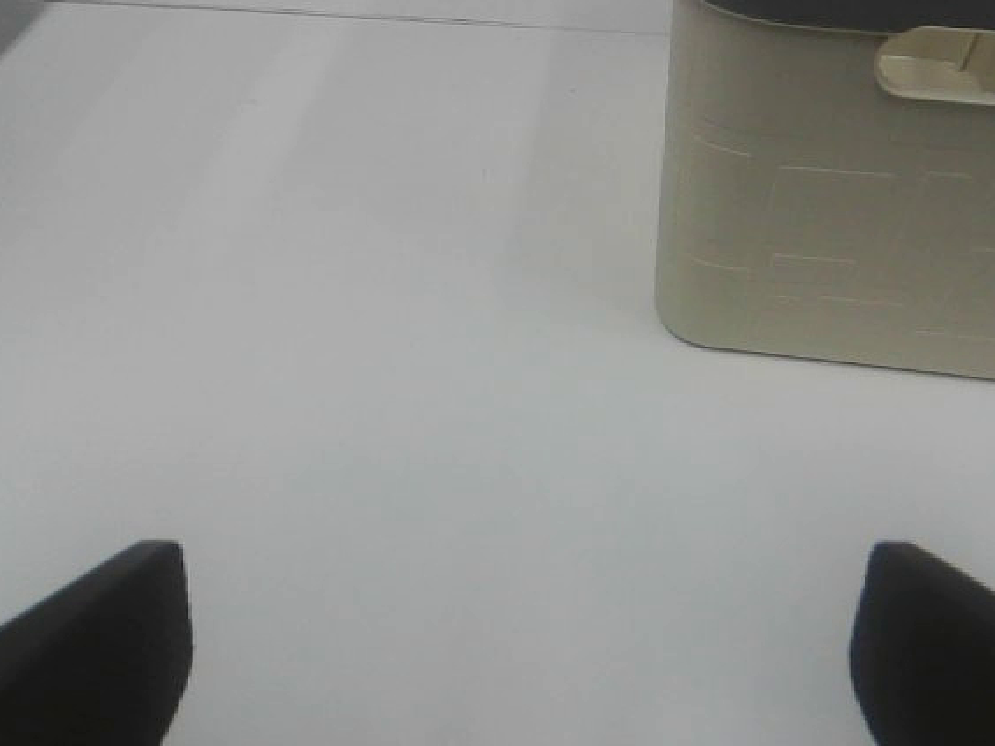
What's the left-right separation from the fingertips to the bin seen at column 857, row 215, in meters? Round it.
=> 0.15 m right
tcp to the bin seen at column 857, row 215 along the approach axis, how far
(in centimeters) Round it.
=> roughly 27 cm
